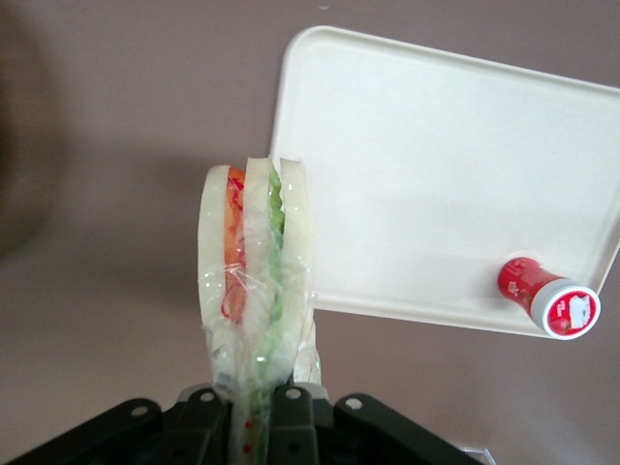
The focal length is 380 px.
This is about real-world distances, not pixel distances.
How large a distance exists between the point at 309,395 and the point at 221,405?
1.06 inches

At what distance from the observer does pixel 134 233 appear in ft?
1.24

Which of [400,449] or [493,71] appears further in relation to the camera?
[493,71]

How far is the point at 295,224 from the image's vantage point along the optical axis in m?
0.17

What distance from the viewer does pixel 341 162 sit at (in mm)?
365

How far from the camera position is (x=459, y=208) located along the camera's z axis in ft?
1.26

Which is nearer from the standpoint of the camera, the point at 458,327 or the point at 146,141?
the point at 146,141

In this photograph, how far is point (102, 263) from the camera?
1.263ft

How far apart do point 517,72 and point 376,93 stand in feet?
0.44

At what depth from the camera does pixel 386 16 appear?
33.3 cm

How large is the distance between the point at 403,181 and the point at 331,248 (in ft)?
0.32

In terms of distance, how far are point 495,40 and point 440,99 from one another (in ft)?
0.23

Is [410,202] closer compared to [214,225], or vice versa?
[214,225]

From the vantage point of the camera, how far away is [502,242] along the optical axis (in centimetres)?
39.9

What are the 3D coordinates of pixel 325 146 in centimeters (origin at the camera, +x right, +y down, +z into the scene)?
(1.2, -8.7, 36.0)

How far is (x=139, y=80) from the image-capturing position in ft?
1.11

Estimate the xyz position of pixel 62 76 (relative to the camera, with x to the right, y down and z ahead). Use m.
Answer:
(-0.223, -0.144, 0.332)

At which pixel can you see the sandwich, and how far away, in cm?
(256,280), 14.4 cm
